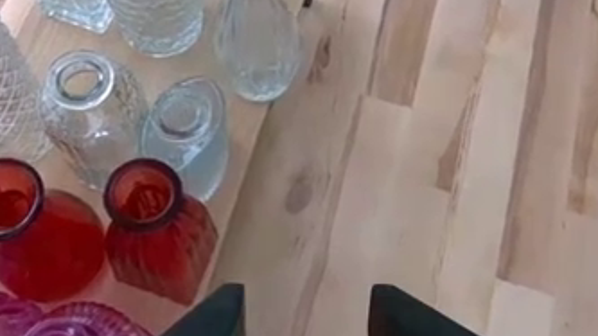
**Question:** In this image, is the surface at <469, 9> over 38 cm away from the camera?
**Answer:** Yes.

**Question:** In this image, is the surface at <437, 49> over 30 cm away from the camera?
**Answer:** Yes.

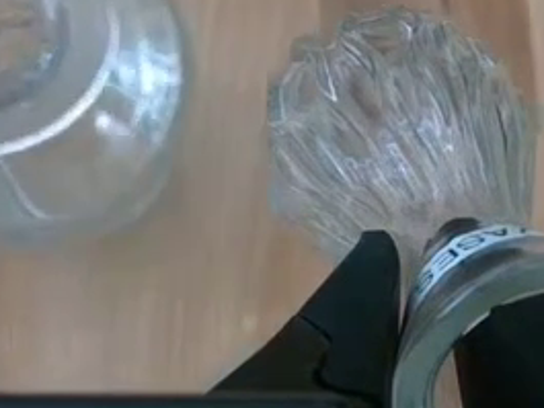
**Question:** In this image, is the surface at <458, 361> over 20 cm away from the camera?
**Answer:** No.

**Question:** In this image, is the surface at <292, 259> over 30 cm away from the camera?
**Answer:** No.

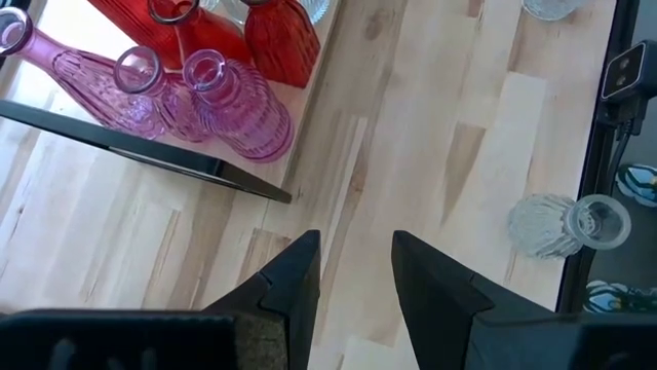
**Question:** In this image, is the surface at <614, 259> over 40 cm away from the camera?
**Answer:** Yes.

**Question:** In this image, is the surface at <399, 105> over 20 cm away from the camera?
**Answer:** Yes.

